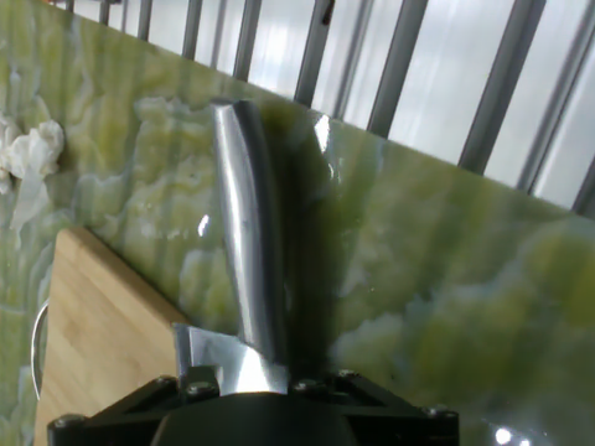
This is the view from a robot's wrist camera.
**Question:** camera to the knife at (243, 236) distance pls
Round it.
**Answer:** 0.21 m or so.

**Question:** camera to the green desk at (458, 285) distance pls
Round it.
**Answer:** 0.21 m or so.

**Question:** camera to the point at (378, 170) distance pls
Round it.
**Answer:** 0.22 m or so.

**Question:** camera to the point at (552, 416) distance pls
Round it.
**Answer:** 0.20 m or so.

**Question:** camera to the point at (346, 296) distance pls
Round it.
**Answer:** 0.24 m or so.

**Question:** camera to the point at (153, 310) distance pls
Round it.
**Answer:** 0.31 m or so.

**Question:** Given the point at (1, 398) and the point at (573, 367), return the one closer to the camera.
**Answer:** The point at (573, 367) sits closer.

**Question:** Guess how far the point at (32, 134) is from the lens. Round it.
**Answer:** Roughly 0.37 m.

